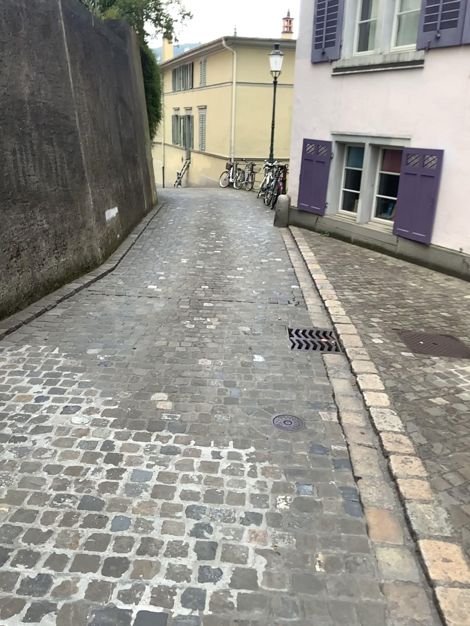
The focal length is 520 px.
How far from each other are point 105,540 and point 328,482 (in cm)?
98

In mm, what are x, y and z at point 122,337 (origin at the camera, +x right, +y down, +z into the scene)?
(-823, 231, 3824)

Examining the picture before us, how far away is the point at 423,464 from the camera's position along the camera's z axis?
2.41 m

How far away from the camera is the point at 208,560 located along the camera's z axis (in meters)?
1.84

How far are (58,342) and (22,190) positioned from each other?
4.60 feet

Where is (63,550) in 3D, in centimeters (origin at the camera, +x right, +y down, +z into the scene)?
(-60, 87, 184)

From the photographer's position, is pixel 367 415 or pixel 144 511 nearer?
pixel 144 511

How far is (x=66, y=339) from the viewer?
3.72 metres

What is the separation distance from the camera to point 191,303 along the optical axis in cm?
468

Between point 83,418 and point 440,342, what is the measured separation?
9.21 ft

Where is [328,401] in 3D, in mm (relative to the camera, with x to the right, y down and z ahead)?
(548, 554, 3025)

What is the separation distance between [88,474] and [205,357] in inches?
56.3

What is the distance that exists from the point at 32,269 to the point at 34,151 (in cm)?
98

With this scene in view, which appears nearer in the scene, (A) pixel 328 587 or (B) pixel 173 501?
(A) pixel 328 587

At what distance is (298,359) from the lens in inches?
141

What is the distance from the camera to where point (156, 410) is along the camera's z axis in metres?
2.83

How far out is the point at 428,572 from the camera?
5.96ft

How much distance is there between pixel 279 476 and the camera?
2324 millimetres

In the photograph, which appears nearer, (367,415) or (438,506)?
(438,506)

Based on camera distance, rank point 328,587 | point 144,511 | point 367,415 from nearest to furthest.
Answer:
point 328,587 → point 144,511 → point 367,415

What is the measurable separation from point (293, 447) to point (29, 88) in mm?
3614

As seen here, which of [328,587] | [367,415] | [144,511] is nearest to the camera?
[328,587]

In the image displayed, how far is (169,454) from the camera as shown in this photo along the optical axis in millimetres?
2436
